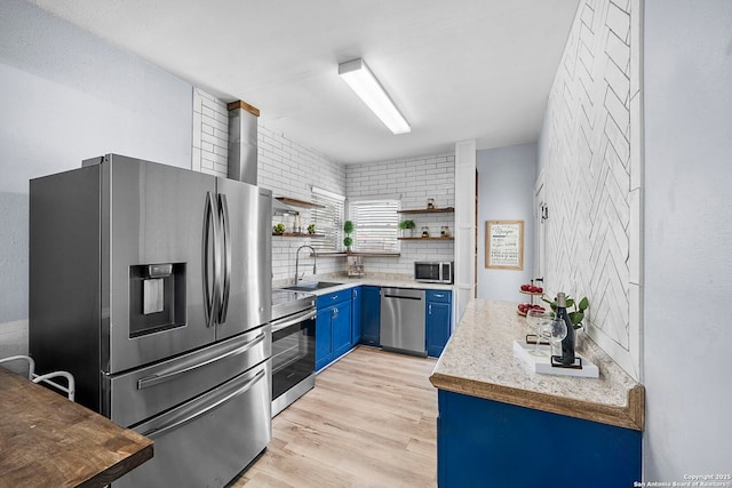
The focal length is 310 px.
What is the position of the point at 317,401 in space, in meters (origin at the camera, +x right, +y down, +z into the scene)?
(-0.44, 1.43, 2.80)

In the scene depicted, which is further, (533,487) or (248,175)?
(248,175)

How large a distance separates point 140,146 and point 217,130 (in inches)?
29.7

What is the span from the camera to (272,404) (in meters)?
2.50

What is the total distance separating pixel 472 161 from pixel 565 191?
6.70 ft

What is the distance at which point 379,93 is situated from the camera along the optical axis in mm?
2596

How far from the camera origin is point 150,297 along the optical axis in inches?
59.3

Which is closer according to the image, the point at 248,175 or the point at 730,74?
the point at 730,74

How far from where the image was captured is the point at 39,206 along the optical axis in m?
1.63

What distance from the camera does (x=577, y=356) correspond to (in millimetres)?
1278

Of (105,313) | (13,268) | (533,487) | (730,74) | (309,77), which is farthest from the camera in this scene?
(309,77)

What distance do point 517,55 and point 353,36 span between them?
1177 millimetres

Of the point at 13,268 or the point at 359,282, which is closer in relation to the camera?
the point at 13,268

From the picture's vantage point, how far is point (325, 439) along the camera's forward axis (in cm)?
225

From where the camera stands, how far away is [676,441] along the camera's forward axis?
2.51ft

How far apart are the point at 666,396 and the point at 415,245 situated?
389cm

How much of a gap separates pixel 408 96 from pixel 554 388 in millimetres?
2552

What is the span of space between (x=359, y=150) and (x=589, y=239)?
339 centimetres

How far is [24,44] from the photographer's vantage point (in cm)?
172

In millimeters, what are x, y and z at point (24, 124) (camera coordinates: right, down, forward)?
(-1898, -668, 1713)

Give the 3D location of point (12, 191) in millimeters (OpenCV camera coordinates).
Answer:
(-1924, -286, 1675)

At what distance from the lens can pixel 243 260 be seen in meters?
1.91

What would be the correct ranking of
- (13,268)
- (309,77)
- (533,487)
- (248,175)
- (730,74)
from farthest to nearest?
(248,175) → (309,77) → (13,268) → (533,487) → (730,74)
